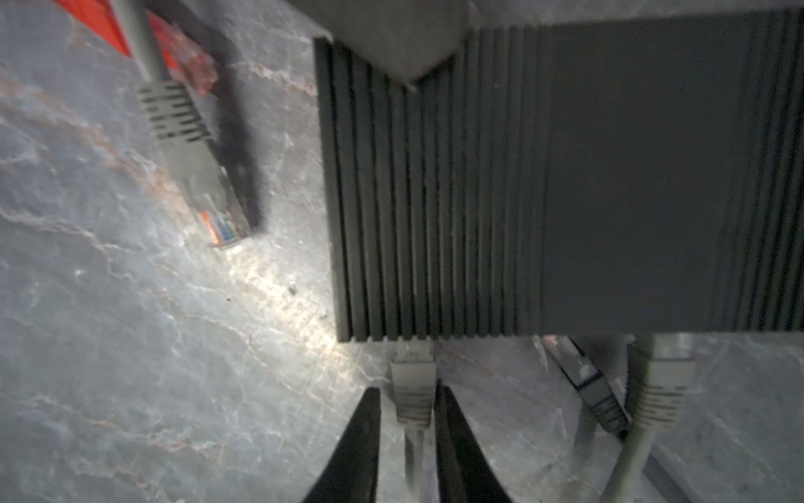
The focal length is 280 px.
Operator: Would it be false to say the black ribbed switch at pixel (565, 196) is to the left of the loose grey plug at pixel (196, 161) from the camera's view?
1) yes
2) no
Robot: 1
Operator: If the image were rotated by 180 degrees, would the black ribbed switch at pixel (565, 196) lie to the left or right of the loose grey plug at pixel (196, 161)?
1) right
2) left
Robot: 2
